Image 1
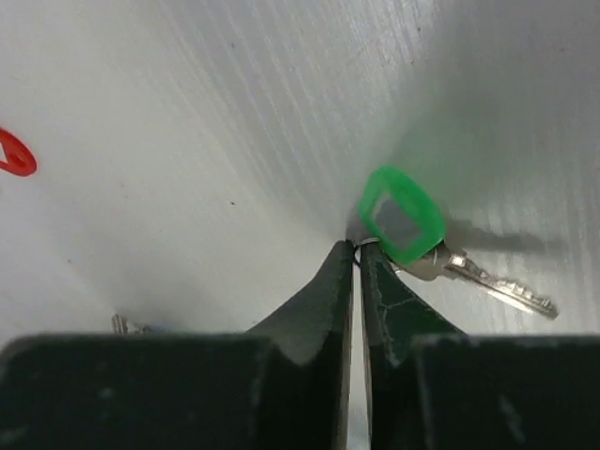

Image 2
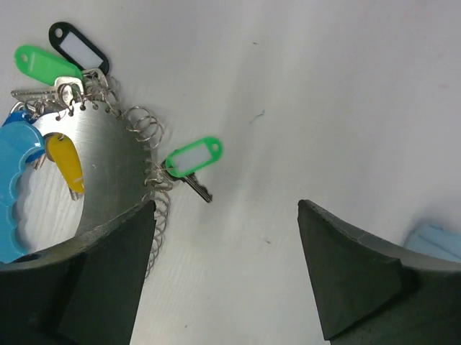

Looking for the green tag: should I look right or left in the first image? right
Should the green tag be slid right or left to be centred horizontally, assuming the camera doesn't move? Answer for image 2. right
